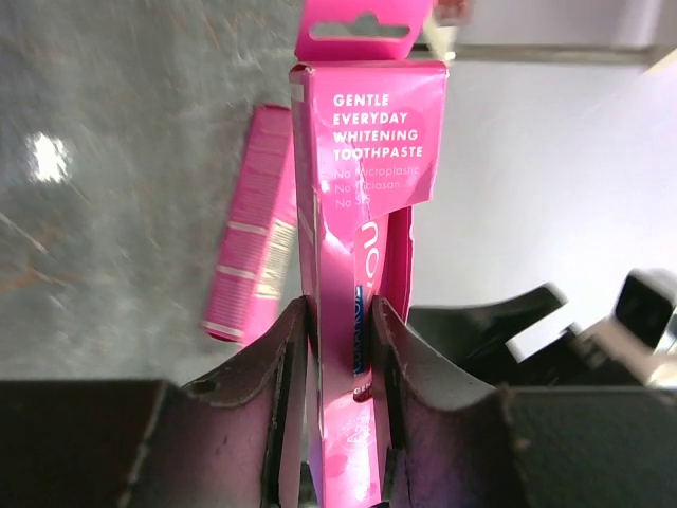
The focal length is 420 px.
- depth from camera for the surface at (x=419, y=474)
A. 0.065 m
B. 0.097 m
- A.
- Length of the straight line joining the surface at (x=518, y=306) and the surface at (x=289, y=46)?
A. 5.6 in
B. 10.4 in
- B.
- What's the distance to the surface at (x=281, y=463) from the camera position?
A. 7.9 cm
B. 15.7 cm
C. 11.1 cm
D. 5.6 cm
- A.
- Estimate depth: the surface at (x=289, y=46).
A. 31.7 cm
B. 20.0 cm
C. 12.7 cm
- A.
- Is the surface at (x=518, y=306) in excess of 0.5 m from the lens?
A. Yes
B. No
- B.
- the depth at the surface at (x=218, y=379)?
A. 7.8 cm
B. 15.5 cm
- A.
